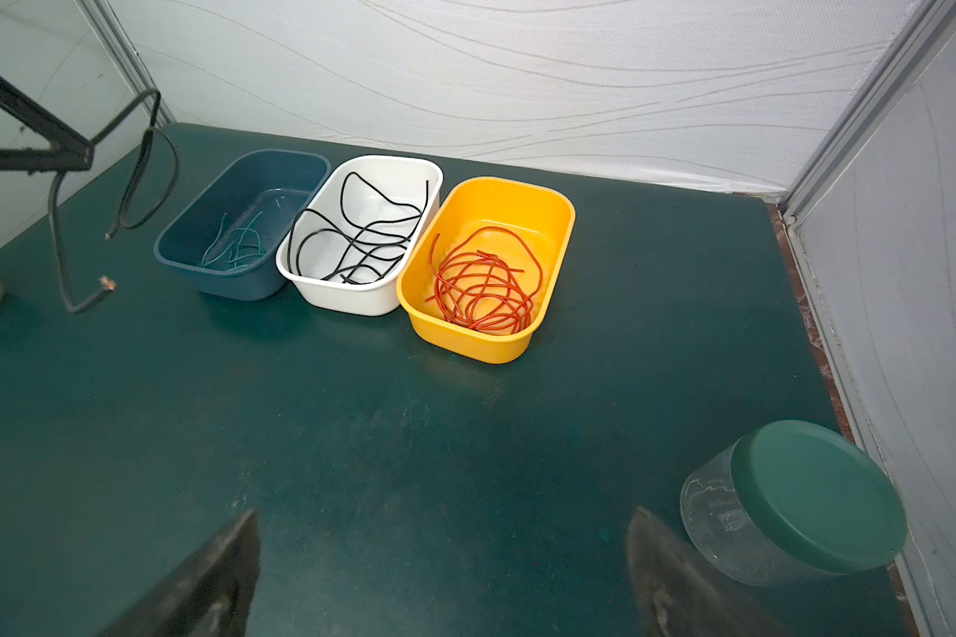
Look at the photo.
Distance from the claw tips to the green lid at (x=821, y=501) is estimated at 26.3 cm.
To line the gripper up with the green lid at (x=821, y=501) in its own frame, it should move 22.5 cm right and 10.2 cm down.
